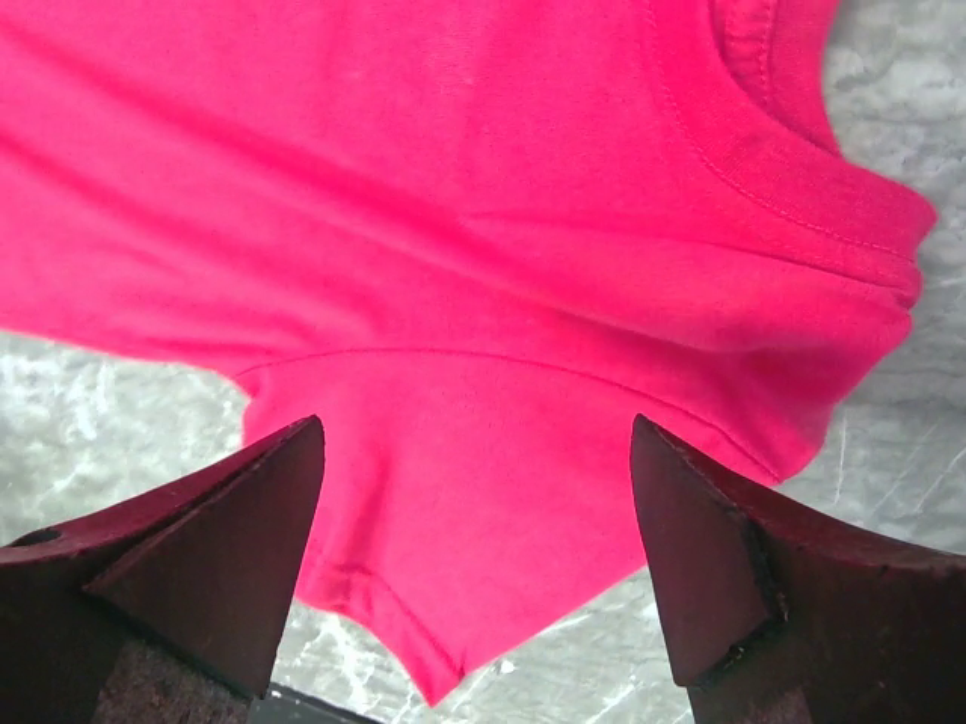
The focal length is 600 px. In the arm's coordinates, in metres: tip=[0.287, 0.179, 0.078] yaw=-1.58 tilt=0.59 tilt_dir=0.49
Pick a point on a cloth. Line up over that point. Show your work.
Cloth: pixel (471, 233)
Where the gripper would land: (539, 347)
Error right in the image ≈ -0.024 m
Error up in the image ≈ 0.039 m
Image right, in the arm's axes = (cos(yaw), sin(yaw)) = (cos(-1.58), sin(-1.58)) = (-0.009, -1.000)
Image up, in the arm's axes = (-sin(yaw), cos(yaw)) = (1.000, -0.009)
Move = error right × image right + error up × image up = -0.024 × (-0.009, -1.000) + 0.039 × (1.000, -0.009) = (0.039, 0.024) m
Goal = tip + move = (0.287, 0.179) + (0.039, 0.024) = (0.326, 0.203) m
Length of the move = √(0.039² + 0.024²) = 0.046 m
Lined up to begin with (within 0.02 m)? 0.046 ≥ 0.02, so no
